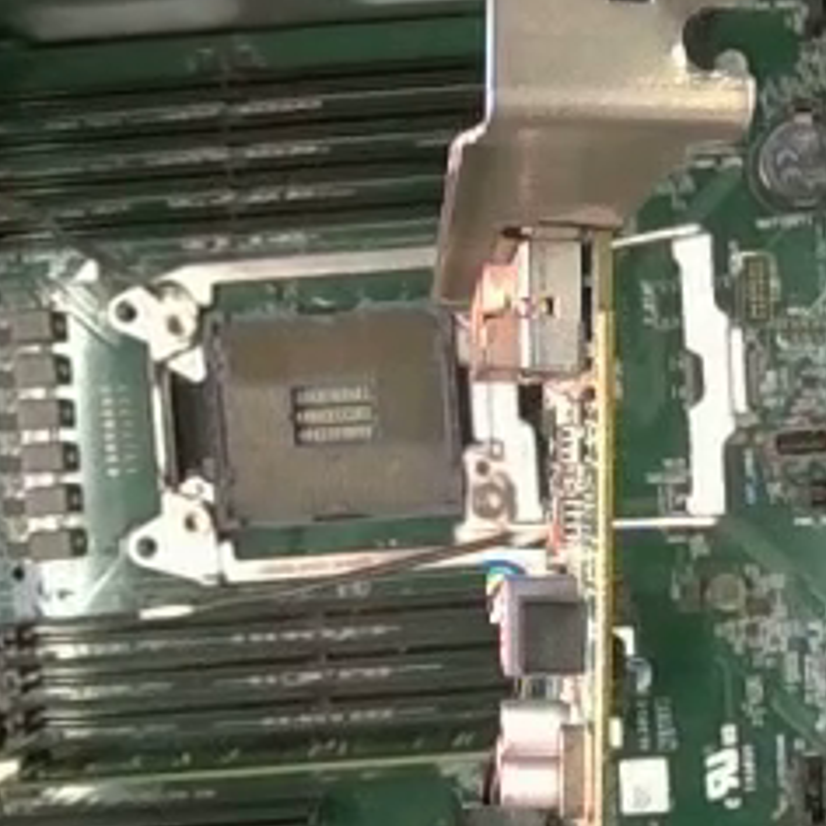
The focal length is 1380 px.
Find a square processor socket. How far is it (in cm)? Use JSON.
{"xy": [341, 407], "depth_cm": 32.7}
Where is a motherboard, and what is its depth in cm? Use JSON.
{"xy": [138, 498], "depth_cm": 33.0}
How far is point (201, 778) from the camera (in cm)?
33.0
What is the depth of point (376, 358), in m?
0.33
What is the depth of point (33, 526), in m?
0.33
